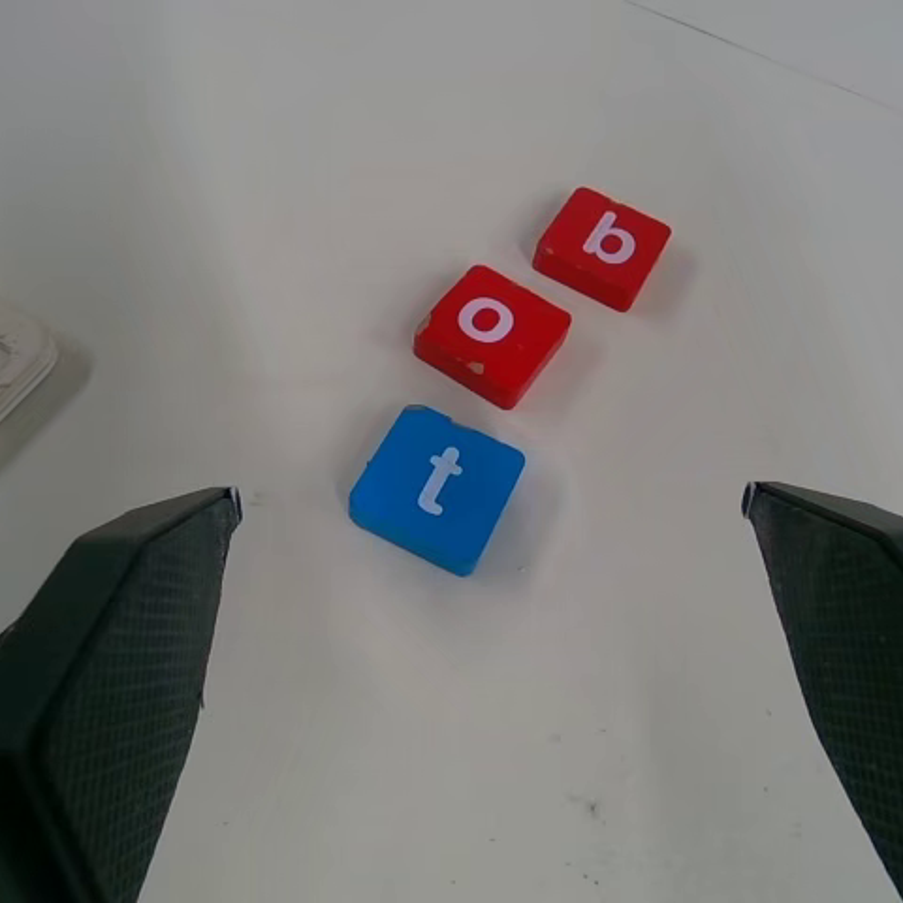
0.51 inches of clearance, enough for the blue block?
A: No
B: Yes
A
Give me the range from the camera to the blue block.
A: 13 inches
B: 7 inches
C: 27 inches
B
